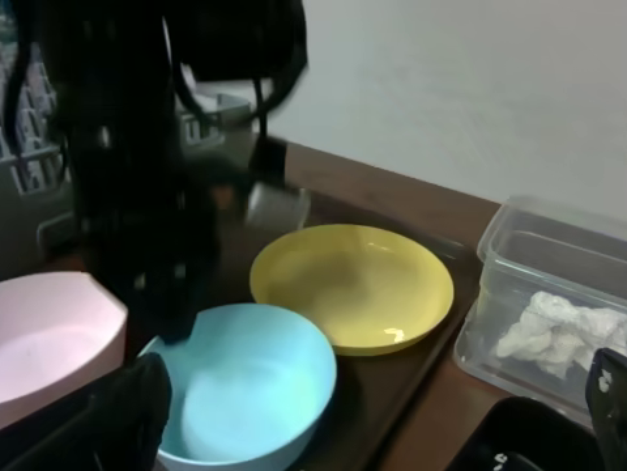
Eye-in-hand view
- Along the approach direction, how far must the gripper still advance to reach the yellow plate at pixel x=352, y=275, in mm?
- 291 mm
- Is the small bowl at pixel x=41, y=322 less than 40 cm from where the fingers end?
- yes
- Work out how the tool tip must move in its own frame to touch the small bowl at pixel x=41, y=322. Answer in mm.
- 250 mm left; 122 mm down; 187 mm forward
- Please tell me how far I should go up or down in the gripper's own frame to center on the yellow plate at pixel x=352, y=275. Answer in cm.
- 13.9 cm down
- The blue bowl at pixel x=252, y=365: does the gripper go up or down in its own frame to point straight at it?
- down
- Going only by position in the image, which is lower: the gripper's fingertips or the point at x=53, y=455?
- the point at x=53, y=455
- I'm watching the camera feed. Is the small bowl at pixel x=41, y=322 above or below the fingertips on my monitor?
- above
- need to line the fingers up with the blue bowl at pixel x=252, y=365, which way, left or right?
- left
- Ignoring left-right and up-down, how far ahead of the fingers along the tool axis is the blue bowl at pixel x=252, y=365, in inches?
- 6.5 in
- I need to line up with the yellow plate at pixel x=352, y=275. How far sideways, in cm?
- 1.9 cm left
